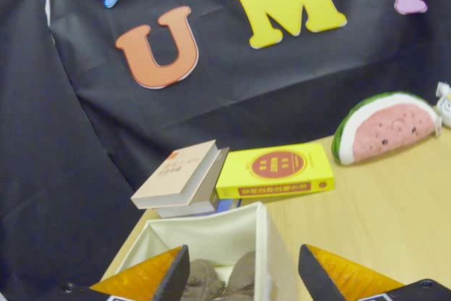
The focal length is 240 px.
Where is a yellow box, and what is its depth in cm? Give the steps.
Location: (280, 170)
Edge pixels: (219, 177), (330, 165)
Apparent size = sqrt((330 - 219)^2 + (177 - 165)^2) = 112 px
Real size ≈ 27.1 cm
Depth = focal length * real size / apparent size = 240 * 27.1 / 112 = 58.1 cm
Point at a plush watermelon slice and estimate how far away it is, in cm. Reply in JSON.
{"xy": [393, 119], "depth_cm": 49.1}
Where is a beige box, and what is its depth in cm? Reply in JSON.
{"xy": [222, 235], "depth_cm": 31.5}
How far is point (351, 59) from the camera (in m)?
0.72
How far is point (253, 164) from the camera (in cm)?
59.8
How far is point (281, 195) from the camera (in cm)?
55.4
